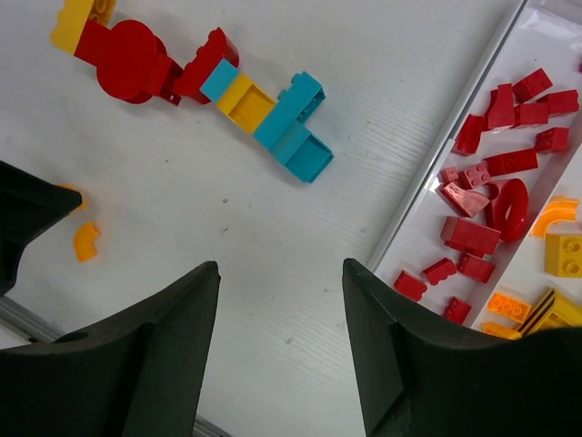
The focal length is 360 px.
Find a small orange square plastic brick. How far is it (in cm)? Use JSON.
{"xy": [504, 305], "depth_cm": 28.2}
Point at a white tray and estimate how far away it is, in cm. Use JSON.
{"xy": [540, 34], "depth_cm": 27.4}
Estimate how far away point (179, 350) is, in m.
0.098
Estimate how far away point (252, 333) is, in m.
0.342
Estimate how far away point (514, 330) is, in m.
0.268
